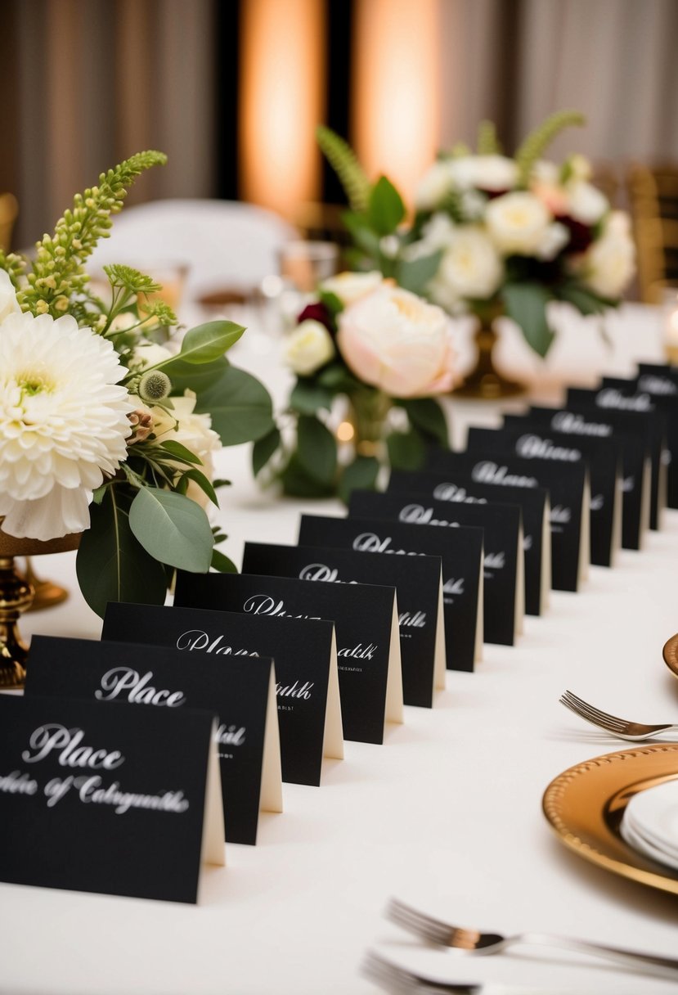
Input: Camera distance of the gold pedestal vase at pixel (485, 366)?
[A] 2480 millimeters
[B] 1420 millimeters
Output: B
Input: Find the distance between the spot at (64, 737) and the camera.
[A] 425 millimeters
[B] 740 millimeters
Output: B
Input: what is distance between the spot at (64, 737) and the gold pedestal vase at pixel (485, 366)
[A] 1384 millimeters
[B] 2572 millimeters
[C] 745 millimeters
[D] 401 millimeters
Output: C
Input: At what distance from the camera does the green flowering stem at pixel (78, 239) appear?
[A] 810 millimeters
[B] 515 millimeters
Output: A
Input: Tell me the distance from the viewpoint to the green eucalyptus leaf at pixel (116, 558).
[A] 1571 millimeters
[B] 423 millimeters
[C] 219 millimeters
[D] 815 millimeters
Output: D
